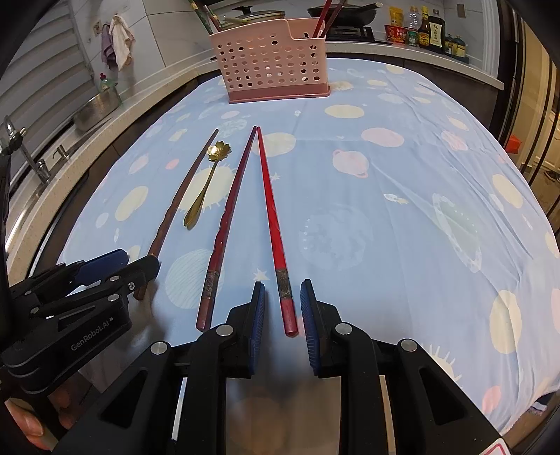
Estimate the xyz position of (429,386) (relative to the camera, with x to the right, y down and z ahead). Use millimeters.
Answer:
(49, 50, 46)

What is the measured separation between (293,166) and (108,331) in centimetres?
18.8

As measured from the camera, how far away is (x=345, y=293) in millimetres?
118

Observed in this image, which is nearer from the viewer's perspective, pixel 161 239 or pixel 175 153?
pixel 161 239

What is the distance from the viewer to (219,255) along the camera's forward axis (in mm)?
147

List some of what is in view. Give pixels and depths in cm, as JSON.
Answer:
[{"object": "brown chopstick", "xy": [177, 199], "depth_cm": 19.5}, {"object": "bright red chopstick", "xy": [272, 217], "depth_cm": 16.0}]

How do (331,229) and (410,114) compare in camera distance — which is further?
(410,114)

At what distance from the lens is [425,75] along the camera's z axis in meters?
0.521

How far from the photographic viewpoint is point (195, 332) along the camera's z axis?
0.117 m

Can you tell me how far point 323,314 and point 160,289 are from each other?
11.9 cm

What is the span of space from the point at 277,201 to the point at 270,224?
0.024 metres

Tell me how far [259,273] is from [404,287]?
0.300 ft

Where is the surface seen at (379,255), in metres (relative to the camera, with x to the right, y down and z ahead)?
(0.063, 0.013, 0.129)

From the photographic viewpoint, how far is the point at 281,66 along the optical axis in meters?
0.266

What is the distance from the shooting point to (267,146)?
0.724ft

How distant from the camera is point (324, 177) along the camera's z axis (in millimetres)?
178

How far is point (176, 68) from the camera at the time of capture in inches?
26.06

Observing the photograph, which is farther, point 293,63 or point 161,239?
point 293,63
